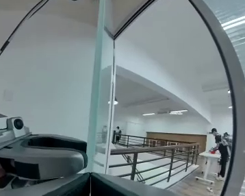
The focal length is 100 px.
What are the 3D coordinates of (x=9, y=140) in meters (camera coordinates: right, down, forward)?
(-0.136, 0.045, 0.070)

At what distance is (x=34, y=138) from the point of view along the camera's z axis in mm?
101

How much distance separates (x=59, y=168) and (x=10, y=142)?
76 mm

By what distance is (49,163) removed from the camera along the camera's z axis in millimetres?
65

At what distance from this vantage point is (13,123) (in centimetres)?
8.9

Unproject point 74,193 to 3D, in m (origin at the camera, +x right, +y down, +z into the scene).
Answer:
(-0.034, 0.074, 0.053)

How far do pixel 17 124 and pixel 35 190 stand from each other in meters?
0.112

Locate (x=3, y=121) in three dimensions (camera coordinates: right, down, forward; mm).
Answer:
(-158, 21, 79)

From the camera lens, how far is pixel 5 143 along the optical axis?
61mm

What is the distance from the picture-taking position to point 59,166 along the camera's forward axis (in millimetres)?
70

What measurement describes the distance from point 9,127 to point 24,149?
5.8 centimetres

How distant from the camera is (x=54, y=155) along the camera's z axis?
7.2cm

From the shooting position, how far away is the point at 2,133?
0.212 ft

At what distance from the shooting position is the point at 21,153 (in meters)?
0.058

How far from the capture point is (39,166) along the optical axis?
0.059 metres
